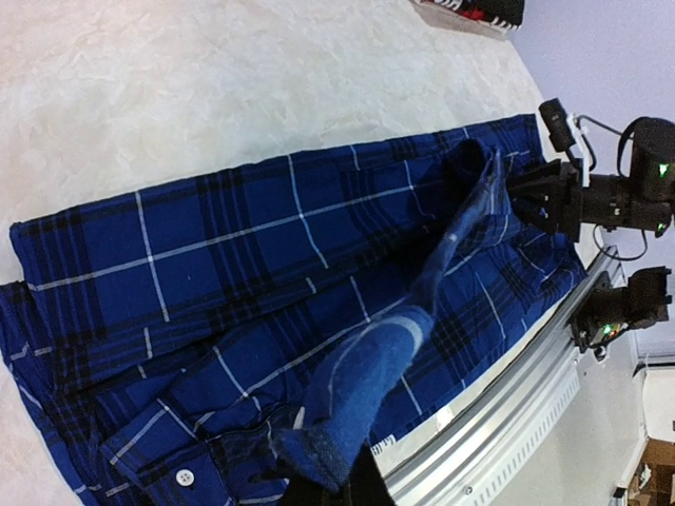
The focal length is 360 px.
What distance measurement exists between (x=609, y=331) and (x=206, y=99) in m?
0.667

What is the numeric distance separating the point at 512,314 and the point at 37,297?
0.421 m

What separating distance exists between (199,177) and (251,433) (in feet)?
0.624

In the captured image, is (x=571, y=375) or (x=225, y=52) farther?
(x=571, y=375)

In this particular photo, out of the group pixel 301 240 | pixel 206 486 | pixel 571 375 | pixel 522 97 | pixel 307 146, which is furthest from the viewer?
pixel 522 97

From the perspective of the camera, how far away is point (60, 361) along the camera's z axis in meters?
0.174

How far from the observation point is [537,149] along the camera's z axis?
44.0 cm

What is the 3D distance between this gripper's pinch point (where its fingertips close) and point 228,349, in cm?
16.2

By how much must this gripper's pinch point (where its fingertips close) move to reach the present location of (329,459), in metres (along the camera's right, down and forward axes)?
(-0.001, -0.011, -0.030)

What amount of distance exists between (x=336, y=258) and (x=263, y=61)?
208 millimetres

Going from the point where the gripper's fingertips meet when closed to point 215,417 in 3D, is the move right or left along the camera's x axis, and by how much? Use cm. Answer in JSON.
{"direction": "left", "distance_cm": 8.3}

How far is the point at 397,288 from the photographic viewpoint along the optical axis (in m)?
0.310

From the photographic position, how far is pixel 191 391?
21.6cm

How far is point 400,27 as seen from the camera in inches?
16.89

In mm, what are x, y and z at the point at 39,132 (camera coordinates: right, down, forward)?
(-239, -93, 212)

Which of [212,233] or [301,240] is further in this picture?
[301,240]

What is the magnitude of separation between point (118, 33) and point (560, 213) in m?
0.480

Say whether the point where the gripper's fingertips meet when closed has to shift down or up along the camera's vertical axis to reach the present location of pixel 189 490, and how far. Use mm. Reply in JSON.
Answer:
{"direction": "down", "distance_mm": 113}

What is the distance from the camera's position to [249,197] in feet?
0.887

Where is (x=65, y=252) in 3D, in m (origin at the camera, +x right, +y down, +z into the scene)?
(-0.180, 0.003, 0.194)

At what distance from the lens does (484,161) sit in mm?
350

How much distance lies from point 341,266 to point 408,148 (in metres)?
0.154

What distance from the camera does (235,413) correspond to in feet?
0.754

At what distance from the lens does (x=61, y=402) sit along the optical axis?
17.4cm

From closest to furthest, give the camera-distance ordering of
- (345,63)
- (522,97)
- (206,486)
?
(206,486) < (345,63) < (522,97)

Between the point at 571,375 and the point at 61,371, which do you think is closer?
the point at 61,371

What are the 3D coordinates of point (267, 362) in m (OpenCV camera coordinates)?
(-0.049, 0.083, 0.248)
